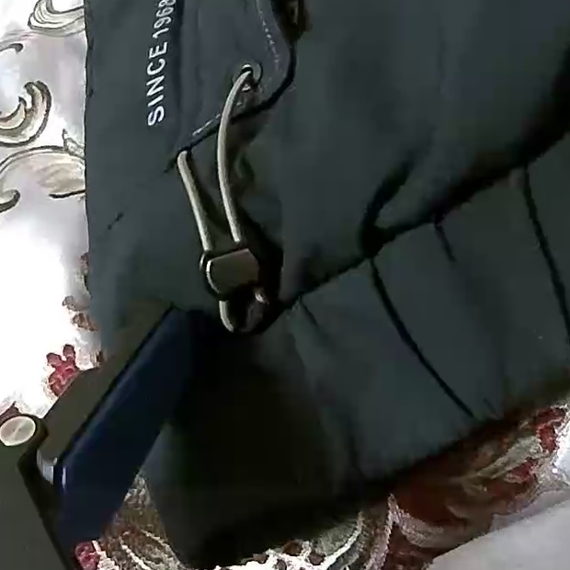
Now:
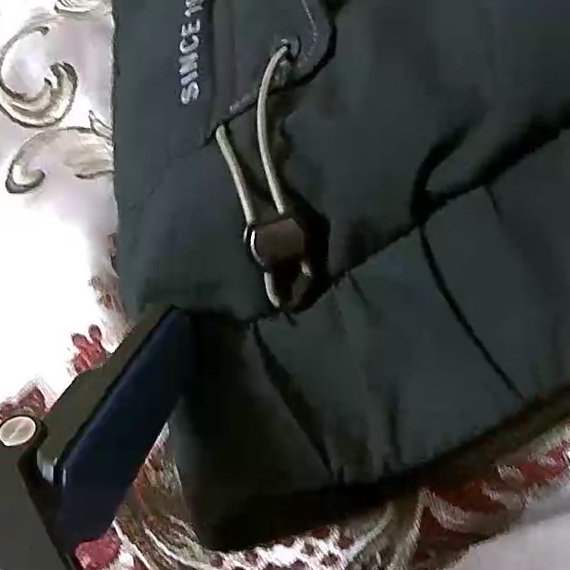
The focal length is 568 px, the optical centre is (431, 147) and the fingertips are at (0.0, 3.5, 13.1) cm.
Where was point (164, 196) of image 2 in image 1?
[131, 220]
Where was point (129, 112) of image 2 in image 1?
[101, 132]
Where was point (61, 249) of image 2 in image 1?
[35, 269]
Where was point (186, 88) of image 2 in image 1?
[152, 111]
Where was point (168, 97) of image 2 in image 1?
[137, 120]
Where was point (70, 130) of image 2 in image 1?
[43, 149]
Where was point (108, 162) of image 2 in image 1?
[80, 181]
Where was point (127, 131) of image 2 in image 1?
[99, 151]
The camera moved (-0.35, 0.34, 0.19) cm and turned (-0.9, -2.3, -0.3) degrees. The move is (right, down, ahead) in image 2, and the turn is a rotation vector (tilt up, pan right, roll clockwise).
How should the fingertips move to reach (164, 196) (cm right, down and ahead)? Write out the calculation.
Match in image 1: (131, 220)
Lens distortion: too large to triangulate
Estimated depth ~ 12.7 cm
Right of the camera ~ -6.5 cm
Down from the camera ~ 1.2 cm
From the fingertips = (right, down, depth) - fingertips = (-6.5, 1.2, 12.7) - (0.0, 3.5, 13.1) = (-6.5, -2.3, -0.4) cm
Between the fingers? no
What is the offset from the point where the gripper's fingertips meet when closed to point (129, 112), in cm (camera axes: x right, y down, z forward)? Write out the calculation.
Match in image 1: (101, 132)
Lens distortion: too large to triangulate
Estimated depth ~ 16.3 cm
Right of the camera ~ -9.7 cm
Down from the camera ~ -1.1 cm
From the fingertips = (right, down, depth) - fingertips = (-9.7, -1.1, 16.3) - (0.0, 3.5, 13.1) = (-9.7, -4.6, 3.2) cm
Between the fingers? no
